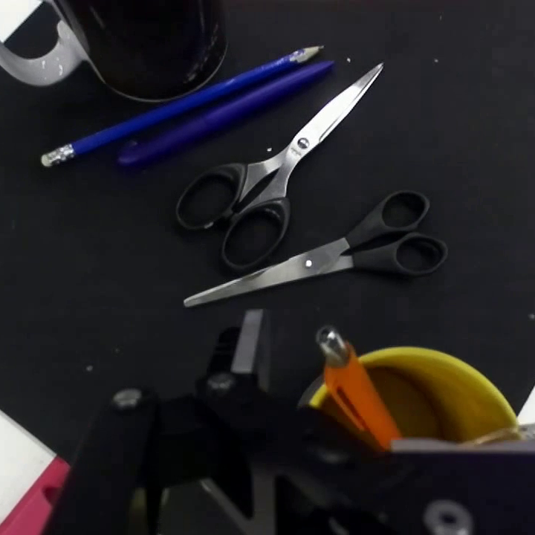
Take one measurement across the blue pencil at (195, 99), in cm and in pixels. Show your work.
Actual size ≈ 17.7 cm
Edge pixels: (41, 162), (321, 48)
Apparent size = √((321 − 41)² + (162 − 48)²) = 302 px
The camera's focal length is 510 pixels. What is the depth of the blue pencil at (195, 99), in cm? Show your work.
Depth = focal length × actual size / apparent size = 510 × 17.7 / 302 = 29.9 cm
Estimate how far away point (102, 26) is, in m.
0.243
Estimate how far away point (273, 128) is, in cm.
30.2
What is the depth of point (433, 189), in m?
0.298
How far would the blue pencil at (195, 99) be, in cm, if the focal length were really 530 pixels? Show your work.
Depth = focal length × actual size / apparent size = 530 × 17.7 / 302 = 31.1 cm
